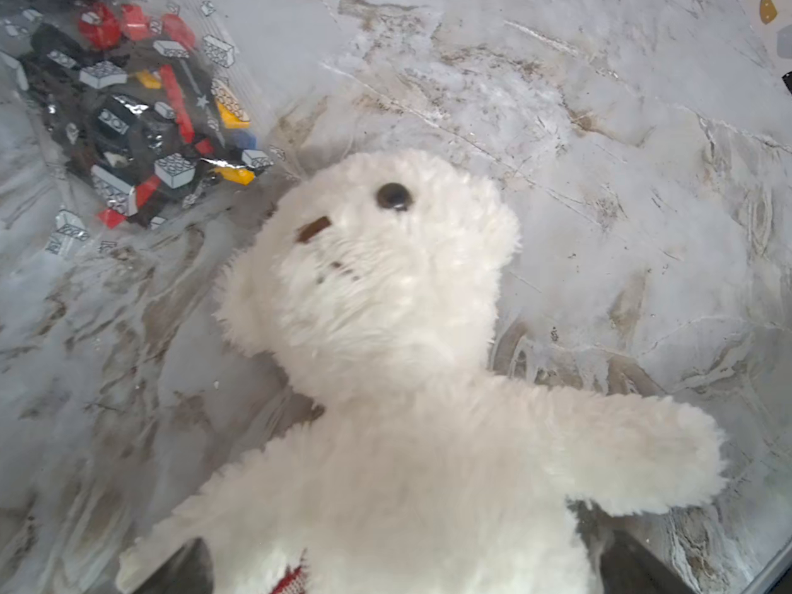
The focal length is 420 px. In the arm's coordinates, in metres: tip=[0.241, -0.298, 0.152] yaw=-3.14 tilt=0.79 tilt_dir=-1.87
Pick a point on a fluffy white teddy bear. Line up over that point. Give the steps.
Fluffy white teddy bear: pixel (415, 494)
Going straight down, the gripper lands at: (354, 527)
Gap right in the picture ≈ 0.020 m
Gap up in the picture ≈ 0.009 m
Picture right, in the arm's axes = (cos(yaw), sin(yaw)) = (cos(-3.14), sin(-3.14)) = (-1.000, -0.002)
Picture up, in the arm's axes = (-sin(yaw), cos(yaw)) = (0.002, -1.000)
Move = gap right × picture right + gap up × picture up = 0.020 × (-1.000, -0.002) + 0.009 × (0.002, -1.000) = (-0.020, -0.009) m
New position = tip + move = (0.241, -0.298) + (-0.020, -0.009) = (0.221, -0.307) m
Distance to move = √((-0.020)² + (-0.009)²) = 0.022 m
Already lined up (within 0.02 m)? 0.022 ≥ 0.02, so no
